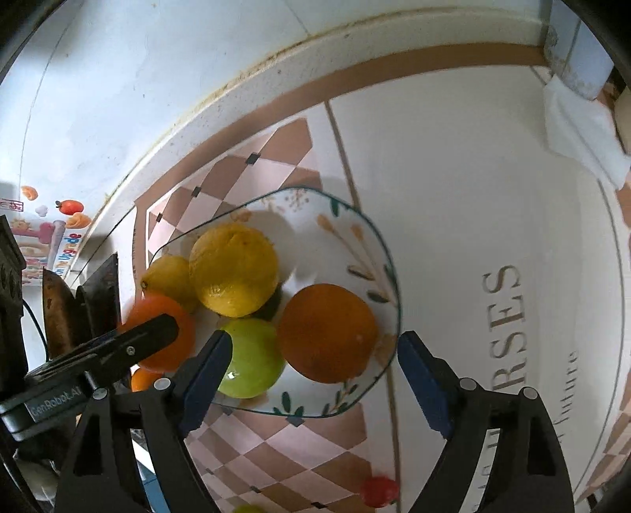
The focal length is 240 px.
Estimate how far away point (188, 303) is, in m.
0.191
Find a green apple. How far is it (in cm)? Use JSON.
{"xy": [257, 364], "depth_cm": 13.7}
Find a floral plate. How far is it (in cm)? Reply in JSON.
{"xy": [323, 241], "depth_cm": 16.7}
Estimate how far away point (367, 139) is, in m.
0.168
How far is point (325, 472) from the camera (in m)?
0.165
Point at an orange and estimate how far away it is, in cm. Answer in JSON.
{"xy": [327, 328], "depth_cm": 11.6}
